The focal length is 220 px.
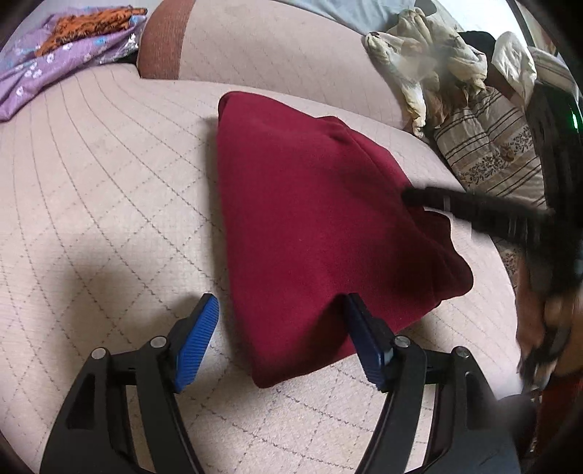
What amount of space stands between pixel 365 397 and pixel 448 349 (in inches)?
5.04

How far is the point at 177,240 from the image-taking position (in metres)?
0.14

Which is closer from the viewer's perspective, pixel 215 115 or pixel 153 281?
pixel 153 281

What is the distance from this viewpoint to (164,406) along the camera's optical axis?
0.04 metres

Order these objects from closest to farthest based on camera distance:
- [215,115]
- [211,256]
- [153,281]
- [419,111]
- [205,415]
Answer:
1. [205,415]
2. [153,281]
3. [211,256]
4. [215,115]
5. [419,111]

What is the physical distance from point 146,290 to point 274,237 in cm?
8.7

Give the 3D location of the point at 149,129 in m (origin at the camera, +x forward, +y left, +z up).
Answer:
(0.196, 0.144, 0.121)

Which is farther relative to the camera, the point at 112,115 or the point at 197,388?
the point at 112,115

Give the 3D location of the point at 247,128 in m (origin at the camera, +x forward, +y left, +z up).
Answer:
(0.169, 0.026, 0.091)

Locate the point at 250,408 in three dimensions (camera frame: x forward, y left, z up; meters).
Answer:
(0.100, 0.017, -0.096)

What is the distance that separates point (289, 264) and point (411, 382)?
88mm

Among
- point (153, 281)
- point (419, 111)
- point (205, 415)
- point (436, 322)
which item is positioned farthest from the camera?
point (419, 111)

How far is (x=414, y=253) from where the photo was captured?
143 millimetres

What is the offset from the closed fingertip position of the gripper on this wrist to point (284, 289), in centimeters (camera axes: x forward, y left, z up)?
(-1.2, -0.3, 0.8)

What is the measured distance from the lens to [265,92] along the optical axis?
0.35 metres

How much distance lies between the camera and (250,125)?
17.2 cm

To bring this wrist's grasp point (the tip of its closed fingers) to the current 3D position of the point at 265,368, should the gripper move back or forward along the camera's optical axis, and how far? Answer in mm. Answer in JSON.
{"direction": "back", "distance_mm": 30}

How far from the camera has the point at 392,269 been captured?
138 millimetres

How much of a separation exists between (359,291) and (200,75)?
0.44m

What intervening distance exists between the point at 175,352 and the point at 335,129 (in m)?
0.22

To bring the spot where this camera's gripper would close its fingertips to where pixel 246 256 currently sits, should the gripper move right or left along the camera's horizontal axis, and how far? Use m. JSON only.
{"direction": "left", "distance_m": 0.019}

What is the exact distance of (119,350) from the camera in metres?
0.09

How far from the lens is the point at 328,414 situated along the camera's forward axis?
10.9 cm

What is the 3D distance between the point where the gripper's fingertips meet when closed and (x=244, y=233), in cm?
4.4

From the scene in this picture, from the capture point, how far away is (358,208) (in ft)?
0.51

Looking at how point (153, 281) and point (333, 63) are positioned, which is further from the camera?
point (333, 63)

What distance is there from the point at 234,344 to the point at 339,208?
0.367 feet
